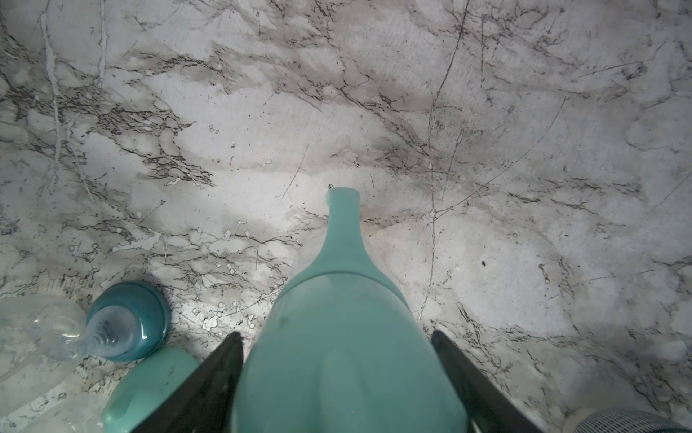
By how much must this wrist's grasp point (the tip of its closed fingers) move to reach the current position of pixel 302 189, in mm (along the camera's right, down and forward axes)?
(-34, -69, 135)

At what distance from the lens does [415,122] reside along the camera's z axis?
231mm

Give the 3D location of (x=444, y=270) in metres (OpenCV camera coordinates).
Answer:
(0.103, 0.054, 0.232)

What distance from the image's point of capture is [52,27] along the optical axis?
8.91 inches

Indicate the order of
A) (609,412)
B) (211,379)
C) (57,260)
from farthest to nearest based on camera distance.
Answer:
(57,260) → (609,412) → (211,379)

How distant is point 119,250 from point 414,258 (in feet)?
0.93

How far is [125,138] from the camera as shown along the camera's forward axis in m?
0.23

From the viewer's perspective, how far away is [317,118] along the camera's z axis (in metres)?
0.23

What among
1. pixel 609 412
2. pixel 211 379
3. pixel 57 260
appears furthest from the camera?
pixel 57 260

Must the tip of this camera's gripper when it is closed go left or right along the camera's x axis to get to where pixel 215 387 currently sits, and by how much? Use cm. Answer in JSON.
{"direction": "left", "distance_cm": 3.9}

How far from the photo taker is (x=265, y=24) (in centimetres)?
22.8

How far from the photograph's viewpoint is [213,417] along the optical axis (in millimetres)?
78

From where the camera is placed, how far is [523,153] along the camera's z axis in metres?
0.23

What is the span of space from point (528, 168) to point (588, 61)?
11.1cm

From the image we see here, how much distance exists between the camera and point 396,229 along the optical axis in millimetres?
232

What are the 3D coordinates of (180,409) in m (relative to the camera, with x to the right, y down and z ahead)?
(-0.040, 0.048, 0.062)

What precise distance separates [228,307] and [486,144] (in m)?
0.29

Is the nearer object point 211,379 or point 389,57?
point 211,379

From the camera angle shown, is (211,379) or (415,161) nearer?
(211,379)

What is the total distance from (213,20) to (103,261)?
0.24 m

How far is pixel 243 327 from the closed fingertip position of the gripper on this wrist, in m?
0.17

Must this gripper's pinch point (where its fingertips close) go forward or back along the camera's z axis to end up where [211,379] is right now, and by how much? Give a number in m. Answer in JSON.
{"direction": "back", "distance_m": 0.020}

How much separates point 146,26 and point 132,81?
5.0cm

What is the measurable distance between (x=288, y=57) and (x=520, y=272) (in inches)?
11.51

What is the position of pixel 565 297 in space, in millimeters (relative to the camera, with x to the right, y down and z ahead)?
(220, 79, 233)

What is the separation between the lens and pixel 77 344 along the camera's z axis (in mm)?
212

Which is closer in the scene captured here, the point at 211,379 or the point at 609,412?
the point at 211,379
